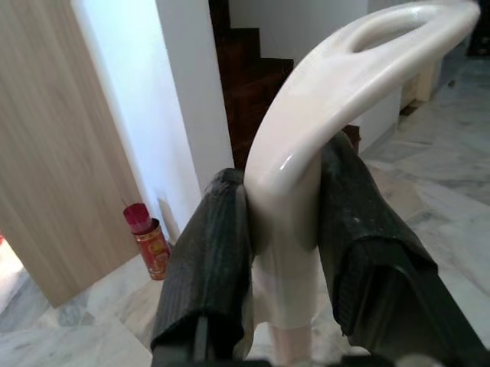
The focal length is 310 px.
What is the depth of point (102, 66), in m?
0.953
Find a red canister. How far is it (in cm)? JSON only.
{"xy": [145, 227], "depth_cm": 104.1}
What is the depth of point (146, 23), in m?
0.728
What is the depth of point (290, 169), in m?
0.064
